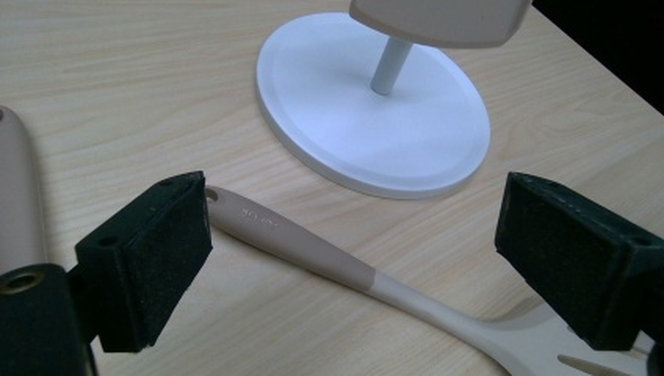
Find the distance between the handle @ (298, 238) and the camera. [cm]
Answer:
19.1 cm.
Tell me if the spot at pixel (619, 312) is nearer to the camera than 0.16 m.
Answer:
Yes.
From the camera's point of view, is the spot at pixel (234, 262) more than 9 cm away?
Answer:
Yes.
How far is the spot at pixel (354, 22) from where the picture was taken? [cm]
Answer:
33.2 cm.
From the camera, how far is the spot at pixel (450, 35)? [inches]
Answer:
7.5 in.
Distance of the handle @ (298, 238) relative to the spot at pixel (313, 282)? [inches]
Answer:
1.1 in.
